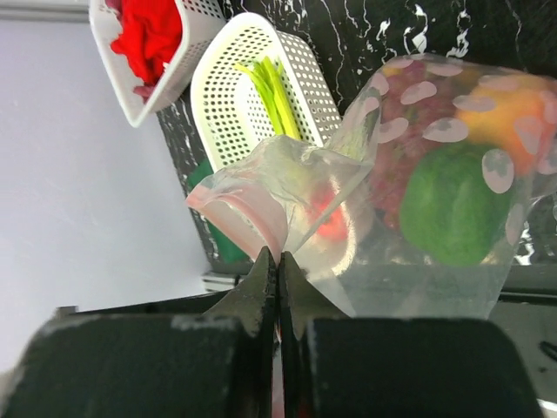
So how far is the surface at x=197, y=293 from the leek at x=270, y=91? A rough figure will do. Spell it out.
Sixty-five centimetres.

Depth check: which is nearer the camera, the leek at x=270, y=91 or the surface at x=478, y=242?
The surface at x=478, y=242.

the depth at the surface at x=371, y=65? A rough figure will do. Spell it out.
Forty-one centimetres.

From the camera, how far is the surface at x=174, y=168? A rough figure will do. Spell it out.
Eighty-nine centimetres.

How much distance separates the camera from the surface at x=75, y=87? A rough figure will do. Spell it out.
Eighty-one centimetres.

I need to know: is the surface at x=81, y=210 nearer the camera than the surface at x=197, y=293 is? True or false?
True.

